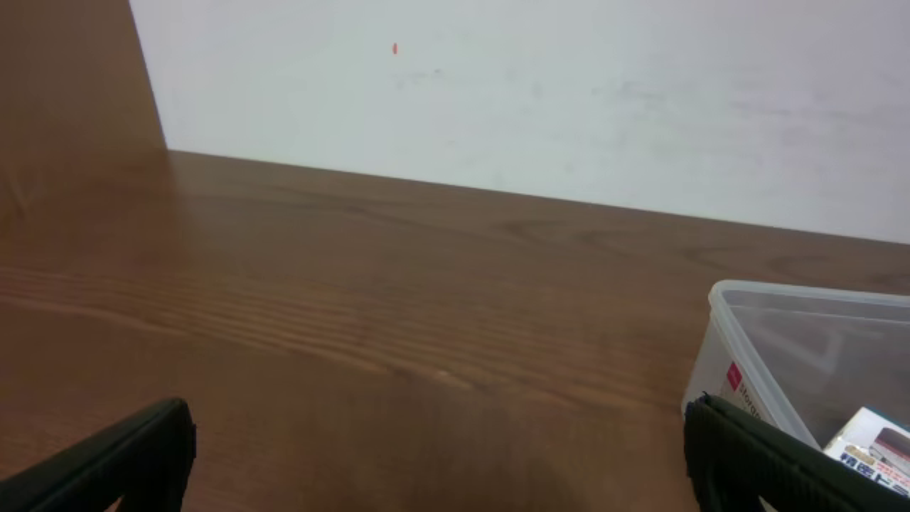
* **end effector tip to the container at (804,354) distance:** 12.1 inches
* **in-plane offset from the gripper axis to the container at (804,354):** 9.0 inches right, 4.6 inches down
